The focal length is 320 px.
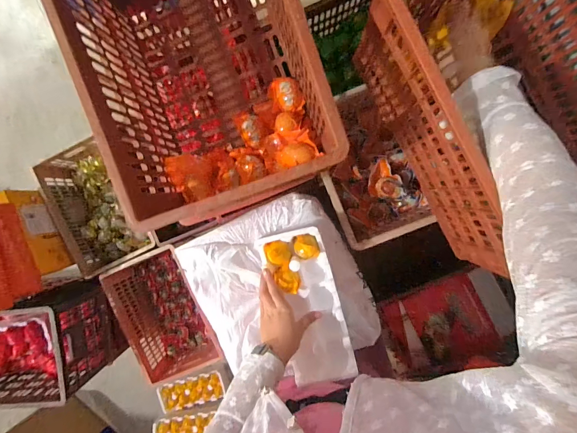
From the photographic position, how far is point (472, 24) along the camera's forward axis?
1.582ft

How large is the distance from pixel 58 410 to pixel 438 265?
161.7 centimetres

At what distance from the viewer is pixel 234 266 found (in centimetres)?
66.7

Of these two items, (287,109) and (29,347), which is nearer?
(287,109)

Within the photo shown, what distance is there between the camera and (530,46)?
1.958ft

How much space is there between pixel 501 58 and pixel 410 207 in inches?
13.49

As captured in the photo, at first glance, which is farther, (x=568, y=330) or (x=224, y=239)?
(x=224, y=239)

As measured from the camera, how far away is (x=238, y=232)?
664 millimetres

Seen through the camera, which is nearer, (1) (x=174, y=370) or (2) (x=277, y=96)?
(2) (x=277, y=96)

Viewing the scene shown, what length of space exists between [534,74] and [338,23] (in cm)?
55.0

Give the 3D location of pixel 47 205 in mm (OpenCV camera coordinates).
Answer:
(-896, -39, 1201)

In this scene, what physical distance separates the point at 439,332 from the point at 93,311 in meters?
1.229

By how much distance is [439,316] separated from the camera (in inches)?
44.08

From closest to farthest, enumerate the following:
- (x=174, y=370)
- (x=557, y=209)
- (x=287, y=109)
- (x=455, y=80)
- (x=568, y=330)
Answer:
(x=568, y=330)
(x=557, y=209)
(x=455, y=80)
(x=287, y=109)
(x=174, y=370)

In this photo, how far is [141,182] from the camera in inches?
18.42

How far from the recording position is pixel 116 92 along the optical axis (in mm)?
491

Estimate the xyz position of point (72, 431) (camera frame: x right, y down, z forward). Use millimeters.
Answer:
(-913, 906, 1366)

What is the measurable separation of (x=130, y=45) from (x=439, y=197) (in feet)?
2.135

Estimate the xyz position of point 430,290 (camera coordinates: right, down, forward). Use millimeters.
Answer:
(496, 259, 1128)

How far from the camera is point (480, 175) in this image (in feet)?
1.349

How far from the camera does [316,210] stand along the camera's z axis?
0.635 m

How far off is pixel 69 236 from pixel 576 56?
149.6cm

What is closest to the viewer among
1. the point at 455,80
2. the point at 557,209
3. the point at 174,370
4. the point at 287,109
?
the point at 557,209
